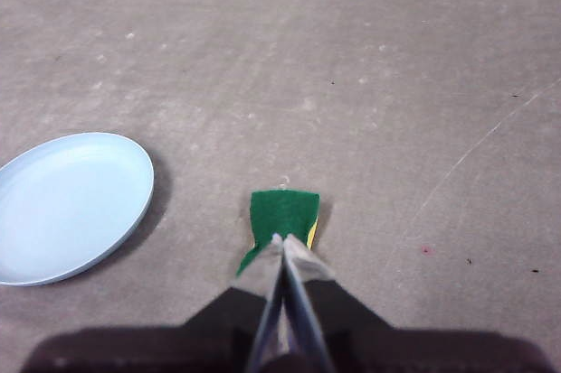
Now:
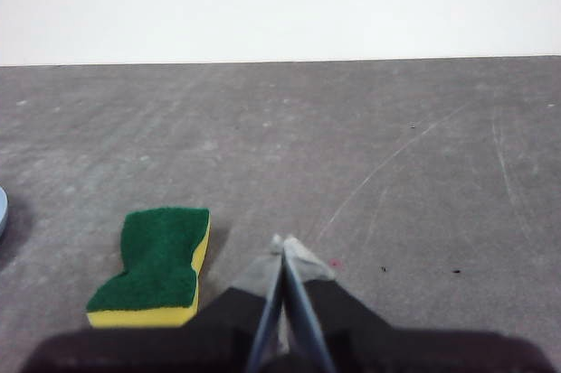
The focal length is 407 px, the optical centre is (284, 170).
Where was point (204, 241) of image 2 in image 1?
[316, 223]
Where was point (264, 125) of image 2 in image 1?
[360, 81]
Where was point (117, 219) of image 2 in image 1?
[238, 183]
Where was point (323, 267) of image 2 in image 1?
[416, 255]
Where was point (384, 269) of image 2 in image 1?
[469, 261]
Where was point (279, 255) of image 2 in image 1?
on the gripper
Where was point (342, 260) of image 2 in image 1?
[433, 248]
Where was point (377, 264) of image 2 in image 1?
[464, 255]
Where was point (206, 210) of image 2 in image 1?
[317, 195]
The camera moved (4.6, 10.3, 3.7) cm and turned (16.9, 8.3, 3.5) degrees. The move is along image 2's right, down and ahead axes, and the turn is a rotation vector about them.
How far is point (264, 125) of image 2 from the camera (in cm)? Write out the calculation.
In image 1: (360, 81)
Lens distortion: small
Without the rotation = (360, 81) rotated by (-16.9, -8.3, -3.5) degrees = (297, 201)
Shift in y = 201 - 125 = 76 px
Pixels from centre = 201 - 170 = 31 px
Depth = (focal length × move down - pixels from centre × move ahead) / shift = (407 × 10.3 - 31 × 3.7) / 76 = (4192.1 - 114.7) / 76 = 4077.4 / 76 = 53.6 cm
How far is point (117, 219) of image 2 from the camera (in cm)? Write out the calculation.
In image 1: (238, 183)
Lens distortion: small
Without the rotation = (238, 183) rotated by (-16.9, -8.3, -3.5) degrees = (177, 315)
Shift in y = 315 - 219 = 96 px
Pixels from centre = 315 - 170 = 145 px
Depth = (focal length × move down - pixels from centre × move ahead) / shift = (407 × 10.3 - 145 × 3.7) / 96 = (4192.1 - 536.5) / 96 = 3655.6 / 96 = 38.1 cm
